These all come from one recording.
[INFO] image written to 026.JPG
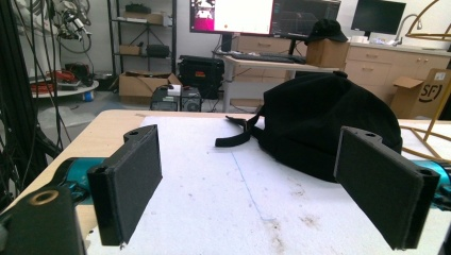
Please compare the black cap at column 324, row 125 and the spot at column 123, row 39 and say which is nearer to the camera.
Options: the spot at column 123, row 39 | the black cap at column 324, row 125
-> the black cap at column 324, row 125
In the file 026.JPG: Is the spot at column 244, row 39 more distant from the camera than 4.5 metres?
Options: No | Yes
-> No
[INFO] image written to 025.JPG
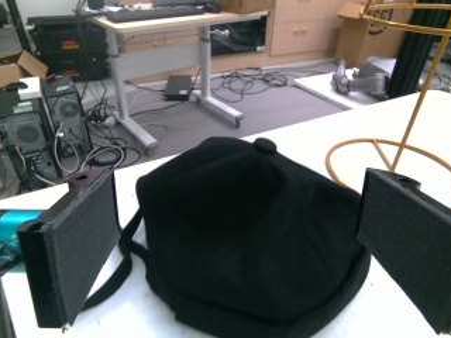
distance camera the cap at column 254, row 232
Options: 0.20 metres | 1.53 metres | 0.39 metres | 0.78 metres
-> 0.20 metres
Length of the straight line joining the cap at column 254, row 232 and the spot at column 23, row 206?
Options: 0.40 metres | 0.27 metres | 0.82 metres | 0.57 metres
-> 0.27 metres
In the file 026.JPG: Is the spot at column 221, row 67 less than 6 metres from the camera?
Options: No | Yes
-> Yes
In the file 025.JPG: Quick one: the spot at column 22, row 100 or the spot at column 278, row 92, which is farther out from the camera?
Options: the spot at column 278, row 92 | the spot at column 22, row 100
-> the spot at column 278, row 92
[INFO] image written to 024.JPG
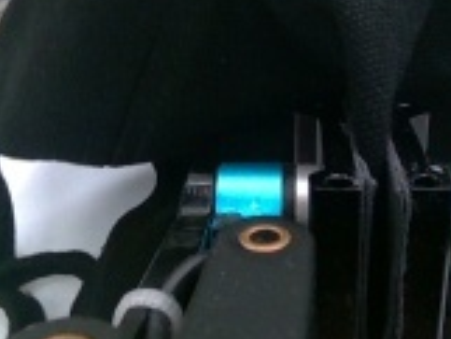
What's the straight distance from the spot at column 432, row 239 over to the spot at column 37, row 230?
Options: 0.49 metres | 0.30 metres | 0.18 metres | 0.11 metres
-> 0.18 metres
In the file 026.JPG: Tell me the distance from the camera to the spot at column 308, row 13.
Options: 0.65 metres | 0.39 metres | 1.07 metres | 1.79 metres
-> 1.79 metres
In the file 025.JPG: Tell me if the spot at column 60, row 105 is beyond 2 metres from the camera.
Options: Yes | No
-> No
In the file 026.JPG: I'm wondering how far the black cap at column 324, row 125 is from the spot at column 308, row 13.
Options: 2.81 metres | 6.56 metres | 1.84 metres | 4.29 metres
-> 1.84 metres
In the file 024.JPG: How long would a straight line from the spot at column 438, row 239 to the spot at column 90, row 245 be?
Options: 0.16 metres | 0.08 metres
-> 0.16 metres
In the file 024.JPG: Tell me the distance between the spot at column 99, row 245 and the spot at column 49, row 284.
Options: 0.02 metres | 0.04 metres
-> 0.02 metres
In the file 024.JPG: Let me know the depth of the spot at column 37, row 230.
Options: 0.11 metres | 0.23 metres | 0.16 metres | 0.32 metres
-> 0.23 metres
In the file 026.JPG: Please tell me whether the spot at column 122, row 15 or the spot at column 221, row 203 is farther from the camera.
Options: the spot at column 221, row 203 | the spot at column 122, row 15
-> the spot at column 122, row 15
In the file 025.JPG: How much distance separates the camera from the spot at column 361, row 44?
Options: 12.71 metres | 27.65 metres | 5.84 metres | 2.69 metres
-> 2.69 metres
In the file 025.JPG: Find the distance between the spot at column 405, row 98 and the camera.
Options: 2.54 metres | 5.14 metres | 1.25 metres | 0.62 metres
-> 0.62 metres
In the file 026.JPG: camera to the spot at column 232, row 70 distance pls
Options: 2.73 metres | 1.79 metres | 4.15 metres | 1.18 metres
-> 1.79 metres
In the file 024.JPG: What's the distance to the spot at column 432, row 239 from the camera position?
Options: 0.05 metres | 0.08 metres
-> 0.08 metres
